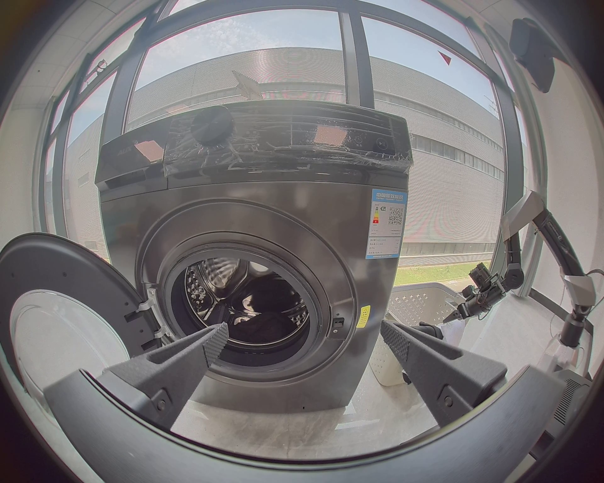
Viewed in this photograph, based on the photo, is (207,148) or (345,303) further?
(345,303)

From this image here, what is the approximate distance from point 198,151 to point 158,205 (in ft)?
0.357

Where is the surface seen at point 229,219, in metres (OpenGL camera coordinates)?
(-0.101, 0.031, -0.214)

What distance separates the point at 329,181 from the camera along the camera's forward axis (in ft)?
0.673

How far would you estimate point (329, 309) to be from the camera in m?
0.273

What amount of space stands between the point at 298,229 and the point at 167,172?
0.203 m

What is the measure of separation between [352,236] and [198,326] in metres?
0.412

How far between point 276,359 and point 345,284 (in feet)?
0.832

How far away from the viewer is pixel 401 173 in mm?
206

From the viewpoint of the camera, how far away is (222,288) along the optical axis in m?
0.564

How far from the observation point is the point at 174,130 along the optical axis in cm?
15.4

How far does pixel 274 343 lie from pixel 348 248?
314 millimetres

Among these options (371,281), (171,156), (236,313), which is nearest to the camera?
(171,156)

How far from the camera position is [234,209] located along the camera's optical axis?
210mm

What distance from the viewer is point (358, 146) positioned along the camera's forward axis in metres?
0.187

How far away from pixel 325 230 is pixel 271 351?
330 millimetres

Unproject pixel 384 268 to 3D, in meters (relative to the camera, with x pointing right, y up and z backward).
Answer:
(0.139, -0.045, -0.255)

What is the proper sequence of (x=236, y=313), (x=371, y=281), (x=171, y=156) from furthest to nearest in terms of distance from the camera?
(x=236, y=313)
(x=371, y=281)
(x=171, y=156)

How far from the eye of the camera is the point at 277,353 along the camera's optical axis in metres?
0.340

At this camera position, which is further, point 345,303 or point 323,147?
point 345,303

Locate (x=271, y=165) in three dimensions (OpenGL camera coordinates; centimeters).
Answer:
(-3.7, 9.4, -19.0)

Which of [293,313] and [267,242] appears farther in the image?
[293,313]

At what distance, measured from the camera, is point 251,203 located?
0.208 metres
